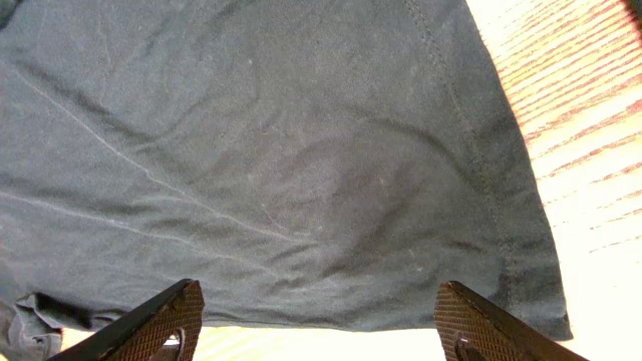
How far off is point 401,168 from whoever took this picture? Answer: 6.4 inches
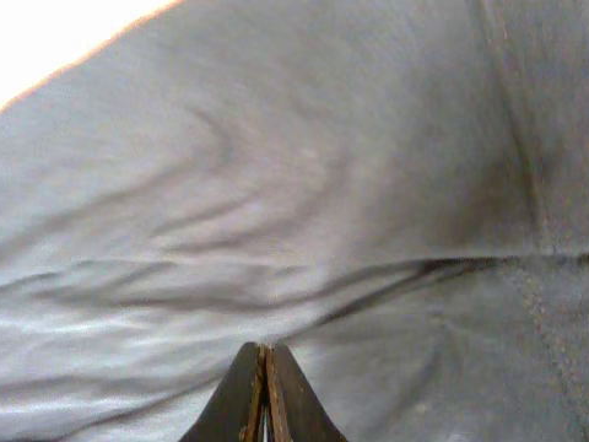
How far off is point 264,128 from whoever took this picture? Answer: 5.8 inches
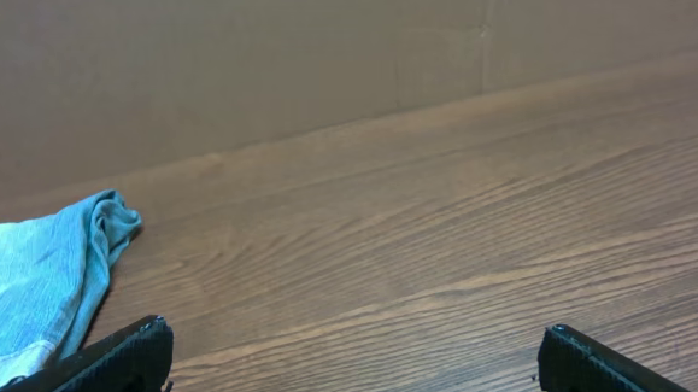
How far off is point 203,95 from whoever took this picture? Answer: 22.3 inches
